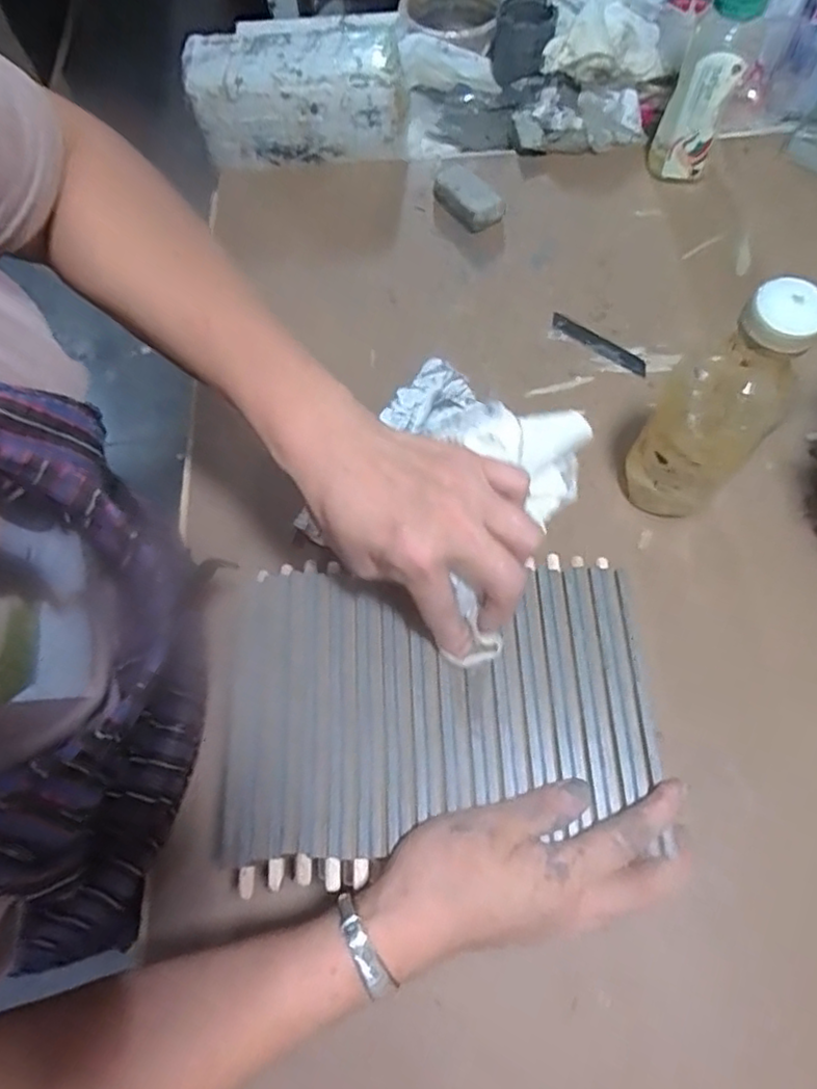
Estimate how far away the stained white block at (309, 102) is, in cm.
68.8
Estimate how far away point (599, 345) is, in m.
0.601
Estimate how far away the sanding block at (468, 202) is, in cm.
67.2
